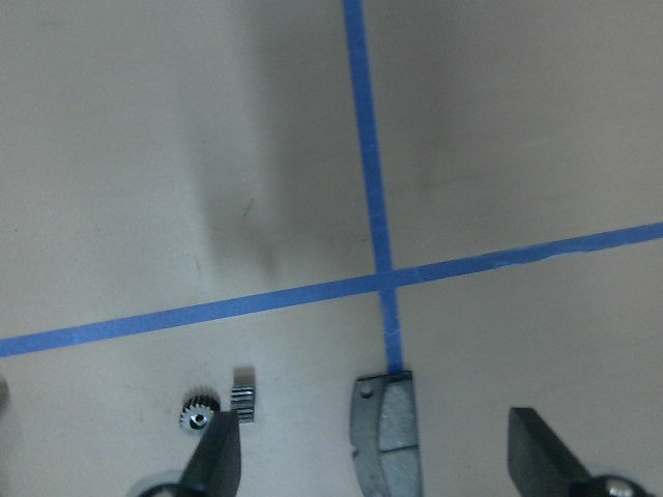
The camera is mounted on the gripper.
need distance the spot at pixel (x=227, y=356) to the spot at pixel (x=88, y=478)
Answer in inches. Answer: 4.4 in.
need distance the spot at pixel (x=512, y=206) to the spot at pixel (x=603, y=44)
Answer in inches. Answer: 4.2 in.
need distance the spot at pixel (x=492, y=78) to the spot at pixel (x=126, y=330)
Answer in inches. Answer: 9.9 in.
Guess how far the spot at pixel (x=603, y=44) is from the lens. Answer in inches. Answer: 10.9 in.
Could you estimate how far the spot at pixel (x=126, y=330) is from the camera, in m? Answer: 0.272 m.
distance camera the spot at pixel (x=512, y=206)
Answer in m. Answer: 0.288 m.
